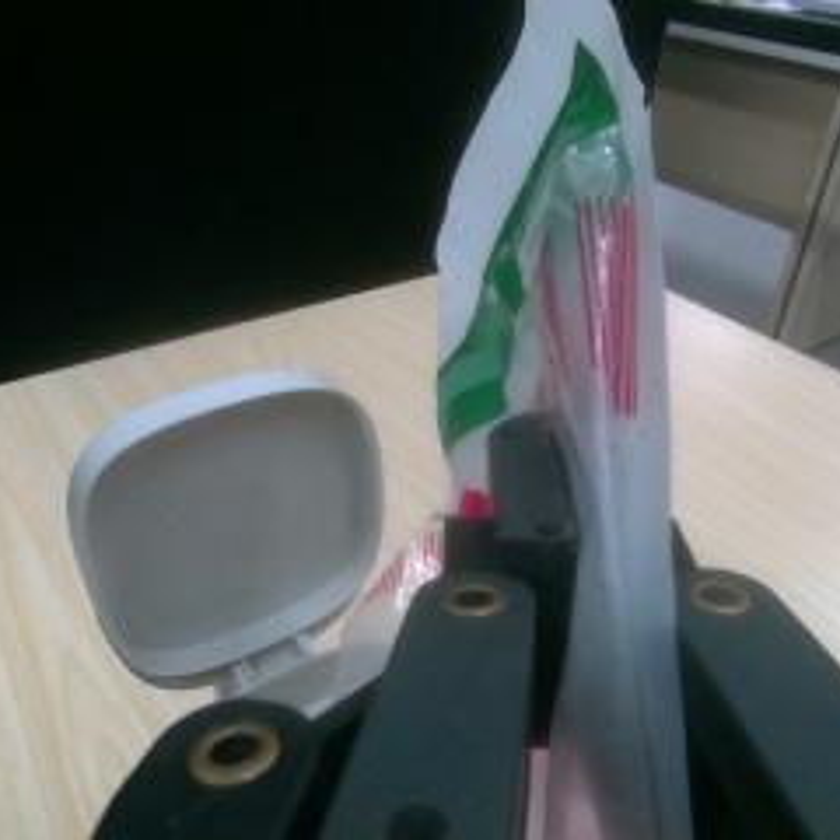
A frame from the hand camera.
To grasp the lid, what opening width is needed? I need it in m. Roughly is fine. Answer in JSON. Answer: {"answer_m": 0.08}
